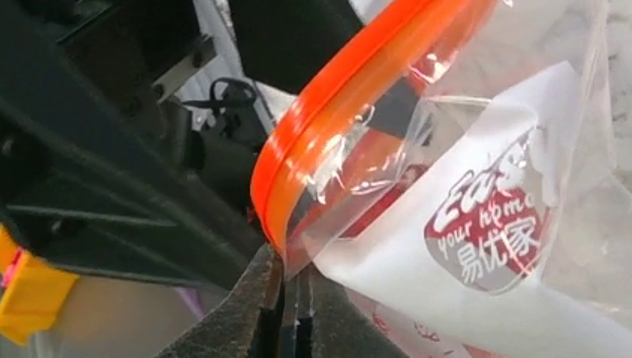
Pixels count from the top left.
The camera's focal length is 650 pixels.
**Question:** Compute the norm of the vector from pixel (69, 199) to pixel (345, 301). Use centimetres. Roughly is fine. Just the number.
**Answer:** 9

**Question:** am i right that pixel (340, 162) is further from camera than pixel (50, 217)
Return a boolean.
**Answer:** false

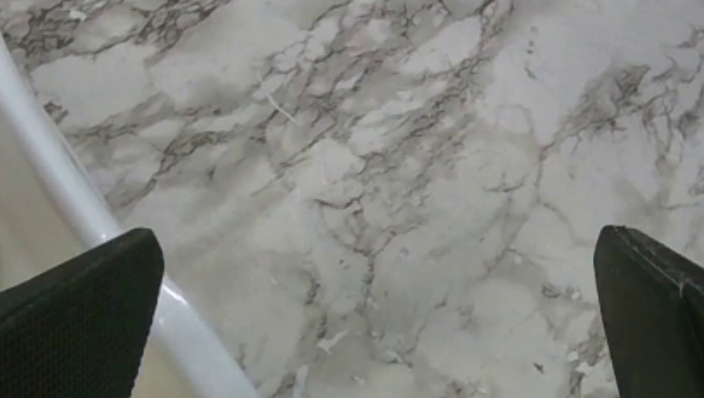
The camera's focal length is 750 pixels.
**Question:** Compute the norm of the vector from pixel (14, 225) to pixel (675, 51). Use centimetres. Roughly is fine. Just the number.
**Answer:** 47

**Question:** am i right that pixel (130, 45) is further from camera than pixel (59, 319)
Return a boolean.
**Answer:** true

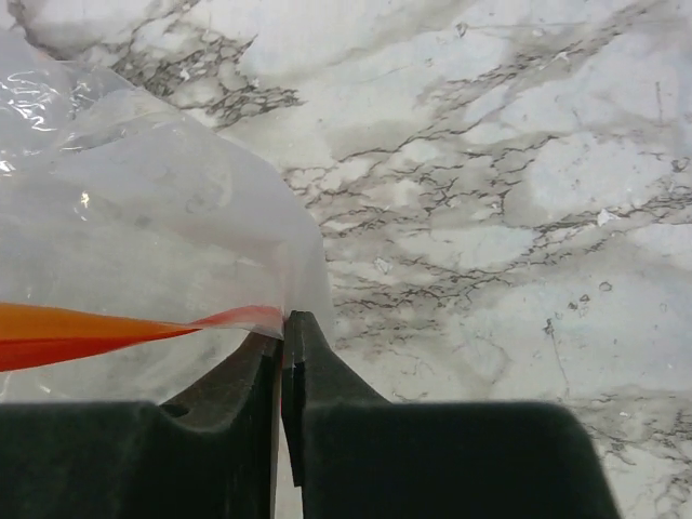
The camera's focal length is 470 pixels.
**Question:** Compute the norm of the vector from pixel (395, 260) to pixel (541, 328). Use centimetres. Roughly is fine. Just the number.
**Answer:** 9

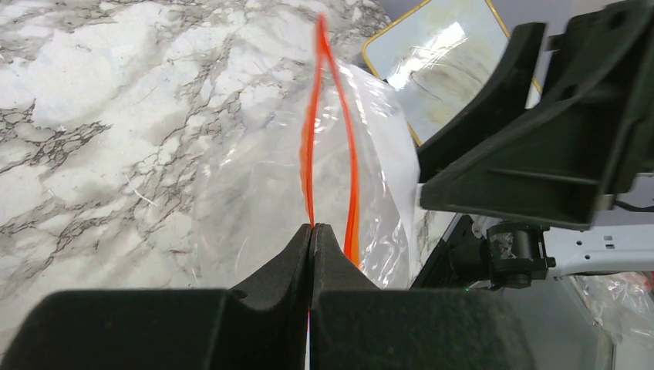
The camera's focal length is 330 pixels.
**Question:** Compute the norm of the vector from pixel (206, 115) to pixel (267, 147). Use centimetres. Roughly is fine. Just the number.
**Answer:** 8

